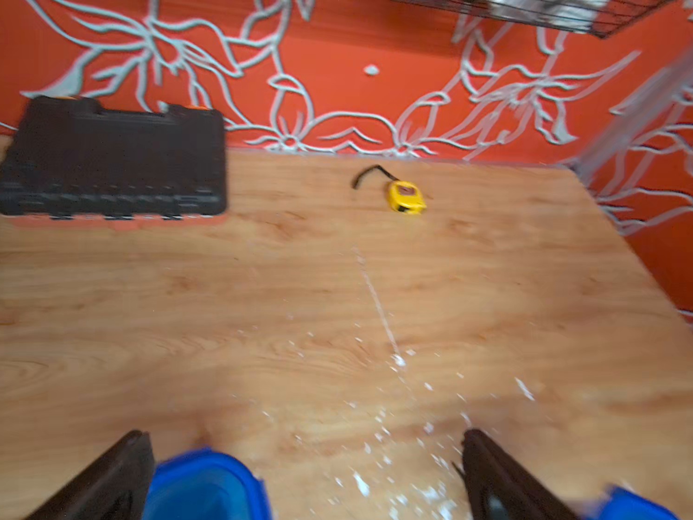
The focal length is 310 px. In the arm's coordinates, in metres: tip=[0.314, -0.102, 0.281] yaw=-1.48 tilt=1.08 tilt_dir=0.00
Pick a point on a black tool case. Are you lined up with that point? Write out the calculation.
Black tool case: at (111, 164)
Where the gripper would land if lowered vertically: (259, 481)
Error right in the picture ≈ -0.223 m
Error up in the picture ≈ 0.322 m
Picture right, in the arm's axes = (cos(yaw), sin(yaw)) = (cos(-1.48), sin(-1.48)) = (0.091, -0.996)
Picture up, in the arm's axes = (-sin(yaw), cos(yaw)) = (0.996, 0.091)
Move = error right × picture right + error up × picture up = -0.223 × (0.091, -0.996) + 0.322 × (0.996, 0.091) = (0.300, 0.251) m
Goal = tip + move = (0.314, -0.102) + (0.300, 0.251) = (0.614, 0.149) m
Length of the move = √(0.300² + 0.251²) = 0.391 m
Lined up (within 0.02 m)? 0.391 ≥ 0.02, so no
